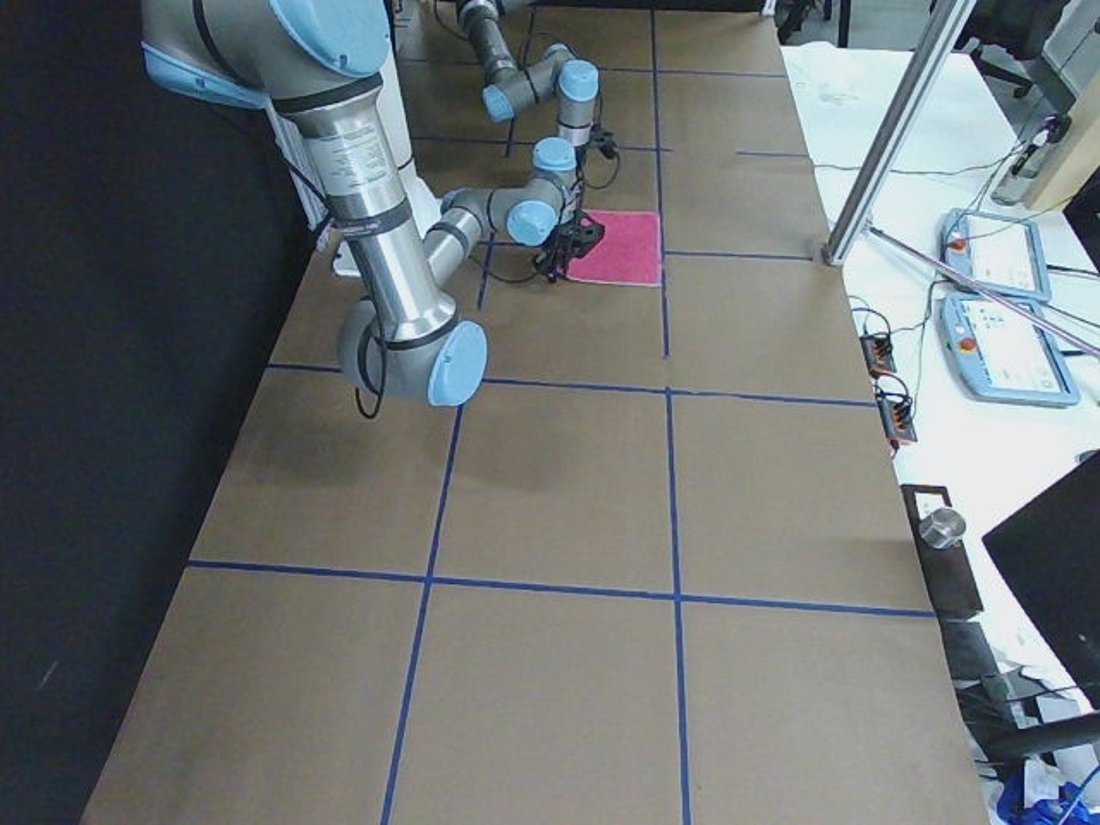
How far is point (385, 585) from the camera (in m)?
1.015
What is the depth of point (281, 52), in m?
0.592
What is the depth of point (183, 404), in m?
1.149
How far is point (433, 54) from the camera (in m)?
1.974
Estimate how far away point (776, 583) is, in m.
1.019
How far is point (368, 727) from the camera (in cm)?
89.9
